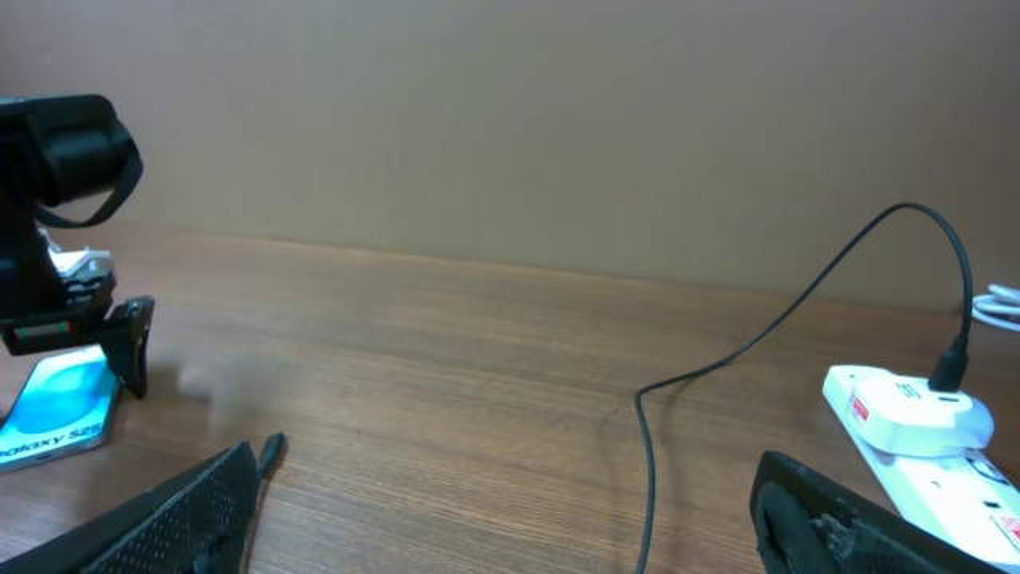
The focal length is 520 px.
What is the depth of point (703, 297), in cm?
57.0
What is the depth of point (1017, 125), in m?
0.463
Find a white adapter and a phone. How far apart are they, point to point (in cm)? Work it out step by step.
White adapter: at (918, 432), depth ≈ 30.5 cm
Phone: at (58, 424), depth ≈ 37.1 cm
Gap across the image ≈ 57.1 cm
Depth gap = 37.1 - 30.5 = 6.6 cm
Distance = √(gap across the image² + depth gap²) = √(57.1² + 6.6²) = 57.5 cm
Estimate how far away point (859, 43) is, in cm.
46.6
